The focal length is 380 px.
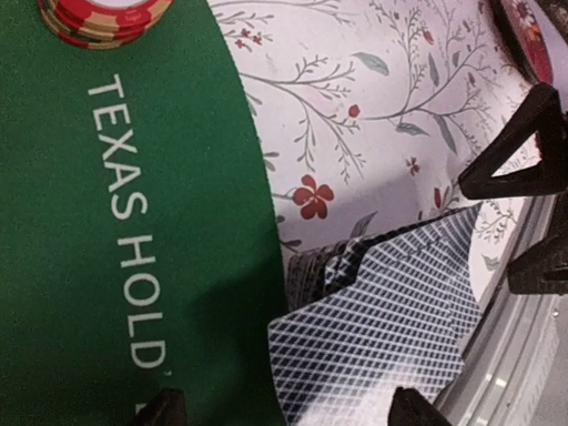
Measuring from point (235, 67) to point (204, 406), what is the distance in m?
0.113

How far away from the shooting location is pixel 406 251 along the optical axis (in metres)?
0.122

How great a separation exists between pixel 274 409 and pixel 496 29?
0.380 meters

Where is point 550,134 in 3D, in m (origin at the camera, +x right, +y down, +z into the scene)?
(0.148, -0.044, 0.171)

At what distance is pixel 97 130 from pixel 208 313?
63 mm

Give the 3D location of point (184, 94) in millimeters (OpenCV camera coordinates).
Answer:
(-31, -37, 113)

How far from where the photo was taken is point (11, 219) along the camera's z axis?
80mm

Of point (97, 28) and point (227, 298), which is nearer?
point (97, 28)

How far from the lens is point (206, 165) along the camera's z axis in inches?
4.54

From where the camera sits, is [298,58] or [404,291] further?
[298,58]

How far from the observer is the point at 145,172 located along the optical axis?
10.4 centimetres

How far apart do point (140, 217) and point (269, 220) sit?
4.3cm

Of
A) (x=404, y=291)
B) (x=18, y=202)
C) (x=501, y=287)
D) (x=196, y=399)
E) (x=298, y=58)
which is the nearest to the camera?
(x=18, y=202)

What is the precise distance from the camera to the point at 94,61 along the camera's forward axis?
0.317 feet

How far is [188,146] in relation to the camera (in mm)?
112

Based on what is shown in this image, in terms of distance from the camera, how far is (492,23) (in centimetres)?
30.2

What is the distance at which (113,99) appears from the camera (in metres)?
0.100

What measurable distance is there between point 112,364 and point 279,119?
99 millimetres

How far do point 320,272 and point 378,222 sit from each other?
6.0 centimetres

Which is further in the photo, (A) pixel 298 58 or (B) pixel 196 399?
(A) pixel 298 58

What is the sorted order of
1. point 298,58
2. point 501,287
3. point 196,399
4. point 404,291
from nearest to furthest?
point 196,399, point 404,291, point 298,58, point 501,287

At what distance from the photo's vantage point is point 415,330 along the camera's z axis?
127 mm

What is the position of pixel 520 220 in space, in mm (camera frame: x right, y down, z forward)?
(192, 6, 266)
